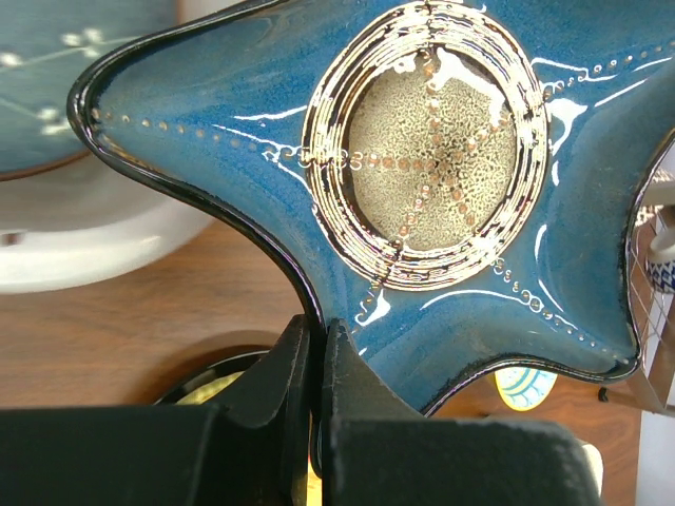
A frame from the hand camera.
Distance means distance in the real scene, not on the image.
### What distance is there between pixel (166, 328) and pixel (178, 125)?
21.3cm

### I need to know: is pixel (396, 350) nearer the camera than pixel (166, 328) is?
yes

### Estimate how far pixel (523, 50) lies from pixel (454, 174) in the physical scene.
5.2cm

### I'm trying to figure out if pixel (454, 174) or pixel (178, 125) is closer to the camera. Which?
pixel (178, 125)

### Where along the depth axis is pixel (523, 50), counting from the camera?
15.2cm

### Which of the two, pixel (171, 454) or pixel (281, 257), is further from the camera?
pixel (281, 257)

### Checking: how far is pixel (281, 257) from pixel (396, 350)?
6.0cm

